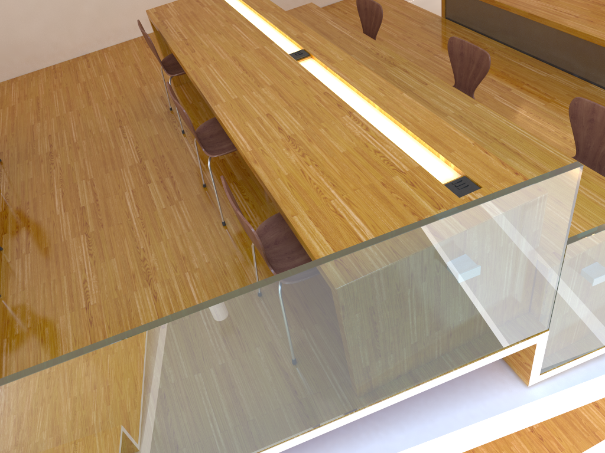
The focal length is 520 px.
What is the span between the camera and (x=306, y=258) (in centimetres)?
197

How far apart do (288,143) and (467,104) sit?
1.11 m

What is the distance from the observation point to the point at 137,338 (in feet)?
4.33

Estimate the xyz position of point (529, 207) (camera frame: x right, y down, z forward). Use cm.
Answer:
(66, -6, 151)

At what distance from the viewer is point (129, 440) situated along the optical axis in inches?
61.1

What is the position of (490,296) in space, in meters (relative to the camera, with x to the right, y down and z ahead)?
(0.62, 0.23, 1.72)

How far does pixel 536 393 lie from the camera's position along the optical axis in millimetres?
2210

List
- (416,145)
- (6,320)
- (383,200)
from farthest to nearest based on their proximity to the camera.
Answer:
(6,320)
(416,145)
(383,200)

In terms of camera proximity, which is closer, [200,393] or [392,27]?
[200,393]

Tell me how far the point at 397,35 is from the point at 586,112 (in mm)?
2858

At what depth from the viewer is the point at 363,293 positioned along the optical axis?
150 centimetres

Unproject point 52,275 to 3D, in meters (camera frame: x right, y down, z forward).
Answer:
(-1.31, 0.26, 2.74)

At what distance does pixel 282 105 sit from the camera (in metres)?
2.41

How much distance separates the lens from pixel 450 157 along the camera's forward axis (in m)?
1.89

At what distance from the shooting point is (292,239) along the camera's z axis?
2.07 metres

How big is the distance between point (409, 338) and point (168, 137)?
2.49 metres

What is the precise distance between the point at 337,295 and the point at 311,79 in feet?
4.63

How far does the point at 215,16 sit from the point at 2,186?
183cm

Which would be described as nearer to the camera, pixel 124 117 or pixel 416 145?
pixel 416 145

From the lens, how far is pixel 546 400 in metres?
2.22

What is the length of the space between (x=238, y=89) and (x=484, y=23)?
116 inches

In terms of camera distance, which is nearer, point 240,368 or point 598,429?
point 240,368

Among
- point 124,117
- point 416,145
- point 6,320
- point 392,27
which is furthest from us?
point 392,27
